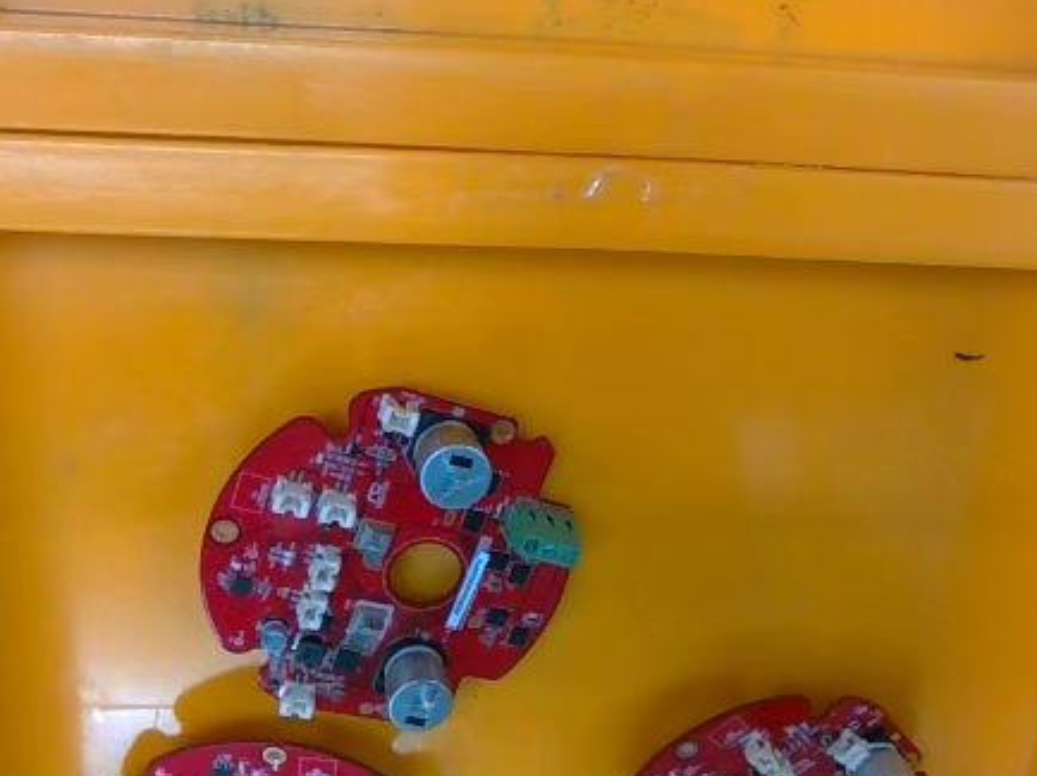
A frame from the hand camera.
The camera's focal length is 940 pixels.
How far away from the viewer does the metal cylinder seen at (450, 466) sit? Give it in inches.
8.2 in

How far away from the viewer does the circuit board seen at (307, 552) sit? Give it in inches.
8.9 in

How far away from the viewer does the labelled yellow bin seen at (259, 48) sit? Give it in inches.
5.6 in

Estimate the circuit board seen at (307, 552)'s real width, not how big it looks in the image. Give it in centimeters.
9.0 cm

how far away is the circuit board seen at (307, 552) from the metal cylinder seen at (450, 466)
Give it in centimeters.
4.6 cm

